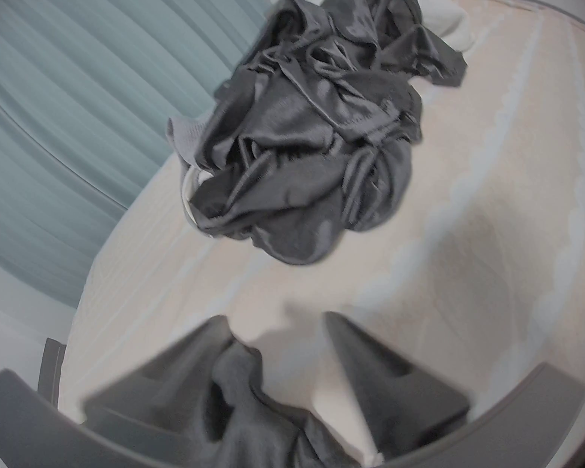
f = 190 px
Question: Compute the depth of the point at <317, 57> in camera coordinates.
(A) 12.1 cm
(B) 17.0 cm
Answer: A

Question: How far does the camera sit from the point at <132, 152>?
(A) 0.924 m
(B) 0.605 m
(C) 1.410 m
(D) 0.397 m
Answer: A

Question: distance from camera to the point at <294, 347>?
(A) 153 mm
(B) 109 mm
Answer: B

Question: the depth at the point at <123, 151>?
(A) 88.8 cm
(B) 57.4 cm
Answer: A

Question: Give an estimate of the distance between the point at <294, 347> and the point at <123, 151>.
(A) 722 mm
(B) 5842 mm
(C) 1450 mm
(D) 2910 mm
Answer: C

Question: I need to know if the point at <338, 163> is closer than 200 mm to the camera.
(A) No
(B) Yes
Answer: B

